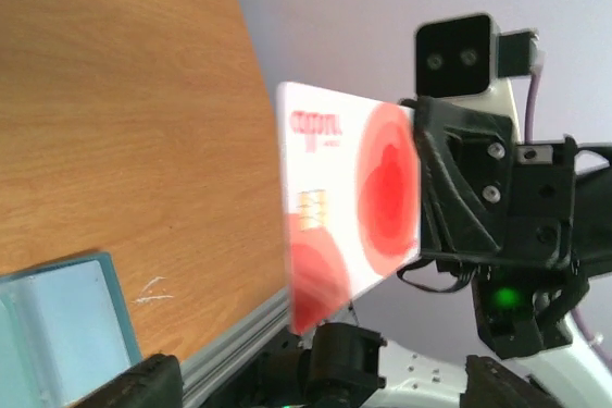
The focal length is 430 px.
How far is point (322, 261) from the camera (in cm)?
9.8
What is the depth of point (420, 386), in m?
0.45
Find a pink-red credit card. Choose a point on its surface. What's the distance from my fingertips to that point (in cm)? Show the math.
Where the fingertips would meet: pixel (321, 379), depth ≈ 9.5 cm
Pink-red credit card: pixel (349, 160), depth ≈ 10.7 cm
Forward = object depth - fingertip depth = 10.7 - 9.5 = 1.2 cm
Right of the fingertips ≈ 0.7 cm
Down from the fingertips ≈ -5.1 cm
Total distance = sqrt(forward^2 + right^2 + down^2) = sqrt(1.2^2 + 0.7^2 + (-5.1)^2) = 5.3 cm
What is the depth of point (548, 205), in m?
0.20
